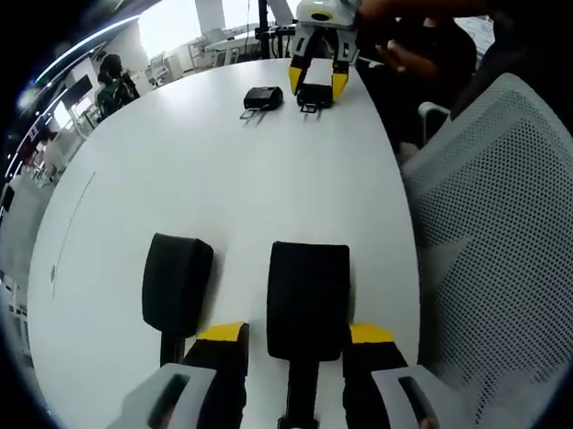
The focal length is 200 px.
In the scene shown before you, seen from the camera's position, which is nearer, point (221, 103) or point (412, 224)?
point (412, 224)

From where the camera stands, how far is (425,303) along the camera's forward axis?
0.424 ft

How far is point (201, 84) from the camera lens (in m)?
0.347

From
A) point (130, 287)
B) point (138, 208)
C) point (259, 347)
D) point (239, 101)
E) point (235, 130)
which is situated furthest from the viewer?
point (239, 101)

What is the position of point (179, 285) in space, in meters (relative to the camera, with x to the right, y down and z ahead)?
(-0.074, 0.047, 0.113)

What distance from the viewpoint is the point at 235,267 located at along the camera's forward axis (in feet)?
0.470

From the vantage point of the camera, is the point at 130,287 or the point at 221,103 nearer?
the point at 130,287

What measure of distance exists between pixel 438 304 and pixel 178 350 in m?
0.218

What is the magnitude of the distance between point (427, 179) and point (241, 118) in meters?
0.239

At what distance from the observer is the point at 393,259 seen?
0.137m

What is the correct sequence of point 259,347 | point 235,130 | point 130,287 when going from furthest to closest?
1. point 235,130
2. point 130,287
3. point 259,347

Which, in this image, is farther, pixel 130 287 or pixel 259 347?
pixel 130 287

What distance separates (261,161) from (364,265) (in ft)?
0.460

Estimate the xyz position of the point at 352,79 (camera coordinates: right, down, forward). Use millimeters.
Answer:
(128, -275, 307)

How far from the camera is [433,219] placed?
0.480 ft

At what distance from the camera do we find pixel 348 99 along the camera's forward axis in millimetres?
258

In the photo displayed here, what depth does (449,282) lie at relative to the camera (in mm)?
113

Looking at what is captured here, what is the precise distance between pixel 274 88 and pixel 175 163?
0.173 meters

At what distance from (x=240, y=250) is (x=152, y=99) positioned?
1.718 ft

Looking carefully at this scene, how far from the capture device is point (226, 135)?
0.736 ft

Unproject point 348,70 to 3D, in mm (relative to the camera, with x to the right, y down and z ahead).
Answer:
(85, -209, 213)

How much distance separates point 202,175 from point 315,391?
21.9cm

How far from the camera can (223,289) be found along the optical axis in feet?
0.443
